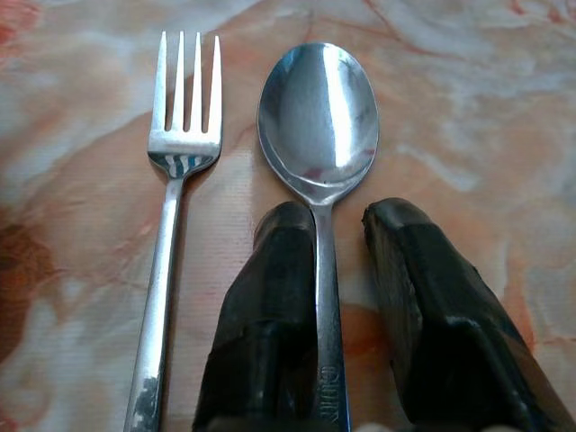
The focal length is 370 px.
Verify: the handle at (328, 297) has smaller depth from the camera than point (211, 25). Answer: yes
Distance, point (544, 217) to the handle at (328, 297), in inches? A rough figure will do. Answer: 3 inches
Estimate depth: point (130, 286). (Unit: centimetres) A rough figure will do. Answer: 9 centimetres
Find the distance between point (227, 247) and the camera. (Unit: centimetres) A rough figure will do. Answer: 10 centimetres
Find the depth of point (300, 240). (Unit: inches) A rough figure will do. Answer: 3 inches
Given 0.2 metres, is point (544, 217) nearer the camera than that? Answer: yes
